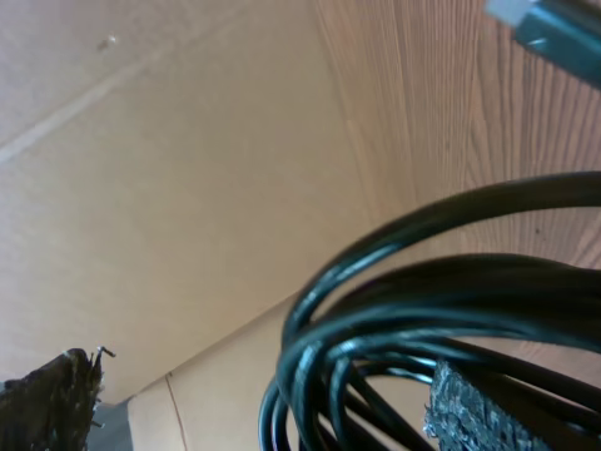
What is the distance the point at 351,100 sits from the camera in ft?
1.90

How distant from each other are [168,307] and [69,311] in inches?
7.08

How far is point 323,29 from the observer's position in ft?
1.67

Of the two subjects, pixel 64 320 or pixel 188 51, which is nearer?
pixel 188 51

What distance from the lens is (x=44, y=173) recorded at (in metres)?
0.47

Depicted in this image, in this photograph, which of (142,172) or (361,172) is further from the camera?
(361,172)

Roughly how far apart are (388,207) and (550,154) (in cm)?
43.6

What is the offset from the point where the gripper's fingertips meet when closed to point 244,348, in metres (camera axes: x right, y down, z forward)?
(-0.138, 0.284, 0.947)

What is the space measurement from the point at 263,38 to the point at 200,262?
402 millimetres

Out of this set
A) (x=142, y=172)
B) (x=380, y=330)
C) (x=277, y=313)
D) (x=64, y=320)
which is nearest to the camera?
(x=380, y=330)

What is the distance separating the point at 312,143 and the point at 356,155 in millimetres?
101

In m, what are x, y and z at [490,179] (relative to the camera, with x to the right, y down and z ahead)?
(0.178, -0.043, 0.395)

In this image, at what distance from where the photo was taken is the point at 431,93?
0.39m

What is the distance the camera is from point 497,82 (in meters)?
0.30

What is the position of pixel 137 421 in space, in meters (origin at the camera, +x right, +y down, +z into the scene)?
(-0.414, 0.496, 0.998)

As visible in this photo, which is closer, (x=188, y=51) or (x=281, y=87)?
(x=188, y=51)

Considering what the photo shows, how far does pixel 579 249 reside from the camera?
0.34 meters

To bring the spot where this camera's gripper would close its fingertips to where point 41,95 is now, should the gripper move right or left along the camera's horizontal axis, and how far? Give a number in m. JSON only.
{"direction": "left", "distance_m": 0.266}

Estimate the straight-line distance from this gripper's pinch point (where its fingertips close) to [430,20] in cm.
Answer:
32.1

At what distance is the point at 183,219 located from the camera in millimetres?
634

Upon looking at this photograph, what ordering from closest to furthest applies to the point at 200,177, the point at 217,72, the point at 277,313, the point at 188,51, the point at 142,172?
the point at 188,51 < the point at 217,72 < the point at 142,172 < the point at 200,177 < the point at 277,313

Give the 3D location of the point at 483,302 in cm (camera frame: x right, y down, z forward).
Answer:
(3.9, 1.7, 9.0)

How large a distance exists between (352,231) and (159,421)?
0.67 meters

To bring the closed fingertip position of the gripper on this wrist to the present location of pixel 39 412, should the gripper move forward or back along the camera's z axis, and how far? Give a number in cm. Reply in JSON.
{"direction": "back", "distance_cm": 2.4}

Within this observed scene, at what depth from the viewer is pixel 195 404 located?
38.95 inches

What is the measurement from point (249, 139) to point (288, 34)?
154mm

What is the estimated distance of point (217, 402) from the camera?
3.217 ft
